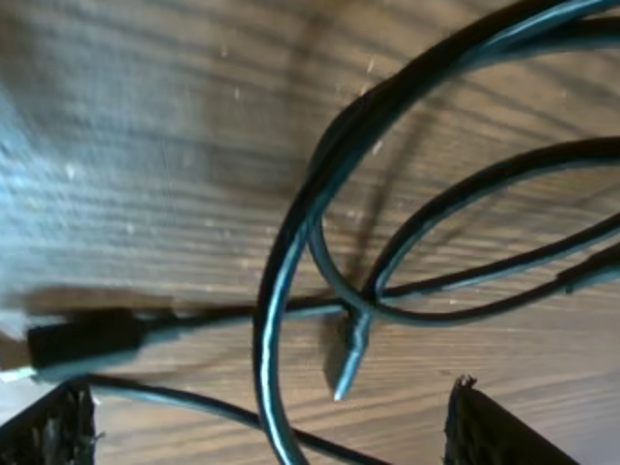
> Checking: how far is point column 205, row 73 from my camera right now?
Roughly 0.10m
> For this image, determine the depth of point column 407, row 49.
Roughly 0.12m
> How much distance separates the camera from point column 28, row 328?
Roughly 0.13m
